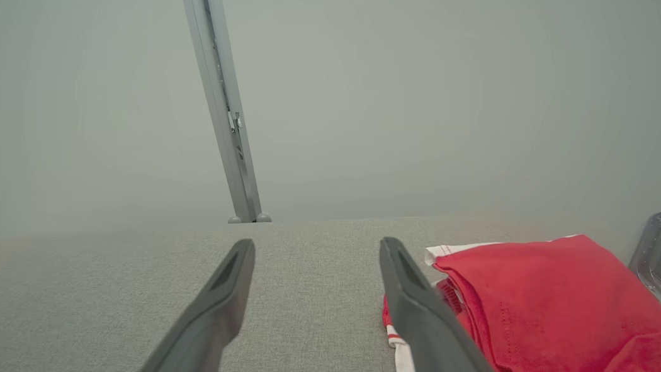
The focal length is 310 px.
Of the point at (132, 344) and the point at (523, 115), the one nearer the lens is the point at (132, 344).
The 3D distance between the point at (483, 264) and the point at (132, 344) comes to 32 cm.
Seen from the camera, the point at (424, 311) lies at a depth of 8 cm.
